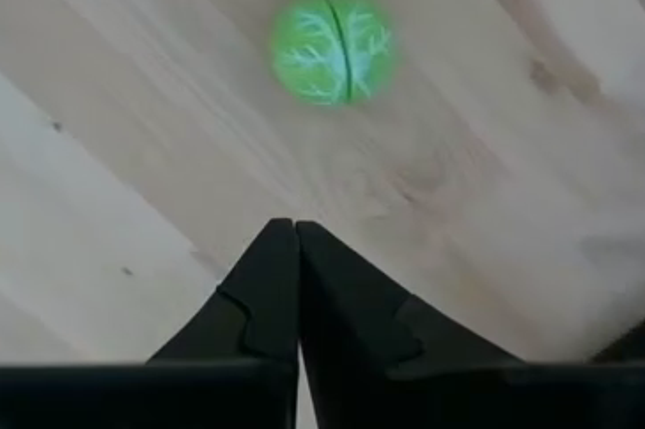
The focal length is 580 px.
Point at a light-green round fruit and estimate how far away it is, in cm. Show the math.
Location: (335, 50)
Opposite edges: (270, 49), (392, 49)
Apparent size = 392 - 270 = 122 px
Physical size: about 5.0 cm
Distance from the camera = focal length * physical size / apparent size = 580 * 5.0 / 122 = 23.8 cm
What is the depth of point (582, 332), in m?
0.313
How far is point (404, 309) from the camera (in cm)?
7.1
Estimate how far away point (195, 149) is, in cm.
28.1
